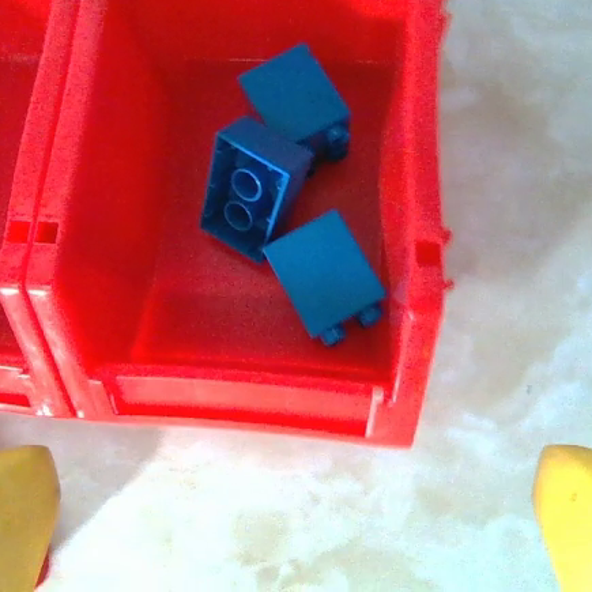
Tell me if the blue block at (319, 264) would slide into a 1.5 centimeters opening without touching the sides. Yes or no?
No
Report the longest visible dimension of the blue lego at (289, 89). In centimetres, please. Round it.
5
With the gripper opened to 5.7 centimeters, will the blue lego at (289, 89) fit between the fingers? Yes or no?
Yes
What's the camera's distance to the blue lego at (289, 89), in centimetres? Round it.
21
